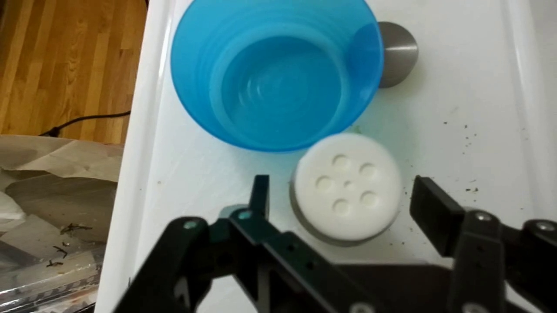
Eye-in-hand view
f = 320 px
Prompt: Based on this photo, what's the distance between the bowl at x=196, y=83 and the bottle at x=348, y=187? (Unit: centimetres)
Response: approximately 12.8 centimetres

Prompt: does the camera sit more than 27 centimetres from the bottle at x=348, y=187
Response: nope

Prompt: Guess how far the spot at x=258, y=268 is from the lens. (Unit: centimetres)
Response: approximately 10.1 centimetres

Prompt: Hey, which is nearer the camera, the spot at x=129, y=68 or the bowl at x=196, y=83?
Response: the bowl at x=196, y=83

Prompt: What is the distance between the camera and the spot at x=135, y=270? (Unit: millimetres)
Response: approximately 200 millimetres

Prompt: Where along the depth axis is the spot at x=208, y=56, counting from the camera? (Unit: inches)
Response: approximately 8.4 inches

